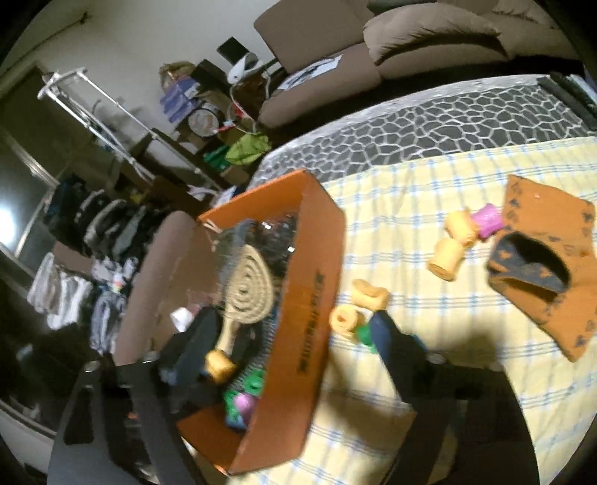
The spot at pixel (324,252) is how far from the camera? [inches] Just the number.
8.8
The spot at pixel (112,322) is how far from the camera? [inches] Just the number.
24.9
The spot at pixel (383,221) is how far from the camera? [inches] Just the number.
9.7
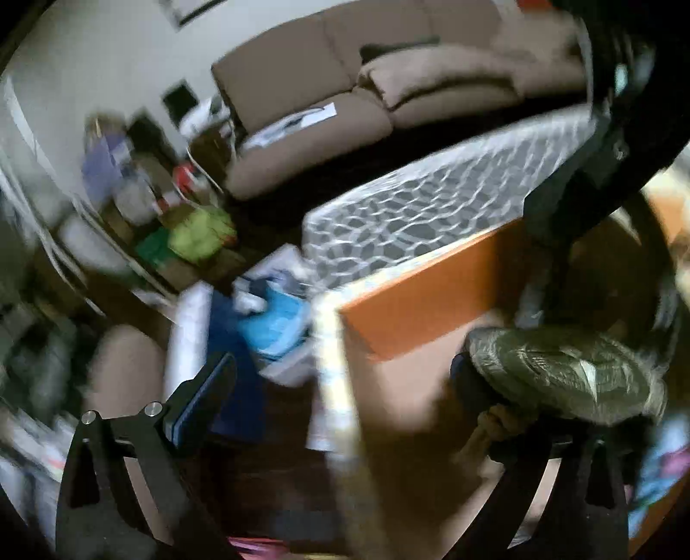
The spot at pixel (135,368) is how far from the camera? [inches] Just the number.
16.6
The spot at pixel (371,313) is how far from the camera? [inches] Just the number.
7.2
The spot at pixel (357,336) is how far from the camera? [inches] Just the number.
7.6
